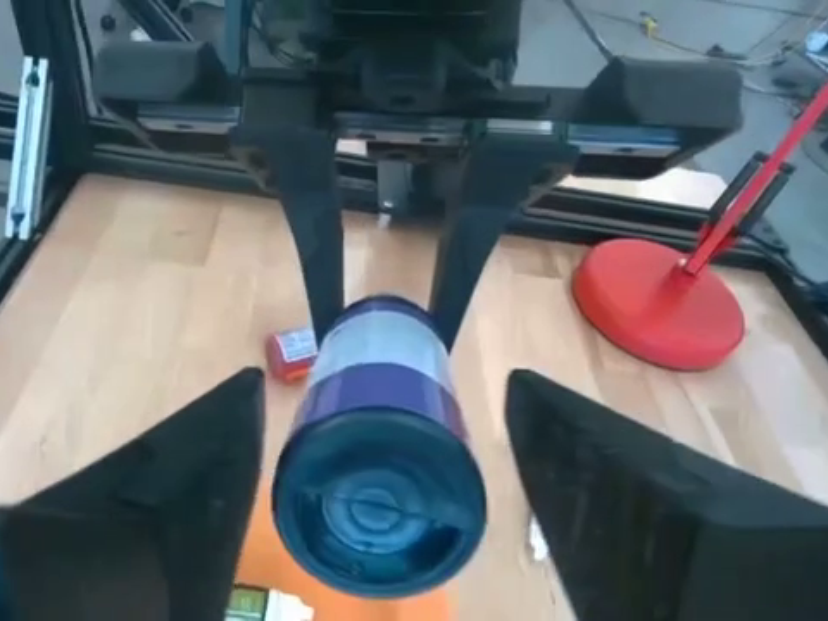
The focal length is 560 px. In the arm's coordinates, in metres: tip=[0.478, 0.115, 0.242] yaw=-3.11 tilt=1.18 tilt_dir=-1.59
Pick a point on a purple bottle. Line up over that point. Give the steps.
Purple bottle: pixel (378, 483)
Going straight down, the gripper lands at: (389, 405)
Error right in the image ≈ -0.005 m
Error up in the image ≈ -0.021 m
Image right, in the arm's axes = (cos(yaw), sin(yaw)) = (cos(-3.11), sin(-3.11)) = (-1.000, -0.032)
Image up, in the arm's axes = (-sin(yaw), cos(yaw)) = (0.032, -1.000)
Move = error right × image right + error up × image up = -0.005 × (-1.000, -0.032) + (-0.021) × (0.032, -1.000) = (0.004, 0.021) m
New position = tip + move = (0.478, 0.115) + (0.004, 0.021) = (0.482, 0.136) m
Distance to move = √(0.004² + 0.021²) = 0.021 m
Lined up before moving (within 0.02 m)? 0.021 ≥ 0.02, so no
